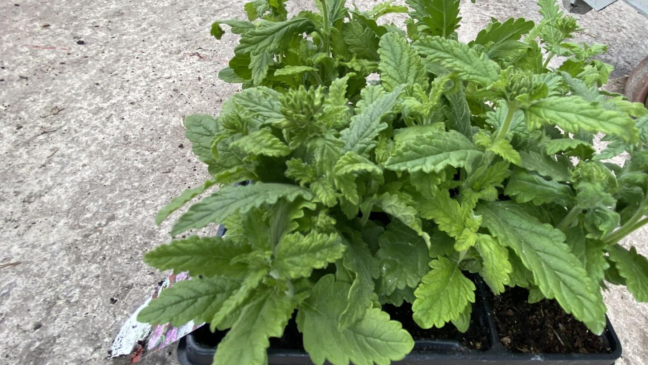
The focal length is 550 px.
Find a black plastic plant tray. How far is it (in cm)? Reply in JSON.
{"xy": [427, 351], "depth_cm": 38.8}
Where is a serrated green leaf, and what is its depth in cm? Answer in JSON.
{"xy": [244, 353], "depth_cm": 29.3}
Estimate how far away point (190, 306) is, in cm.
31.6
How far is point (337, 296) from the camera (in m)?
0.342
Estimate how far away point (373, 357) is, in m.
0.318
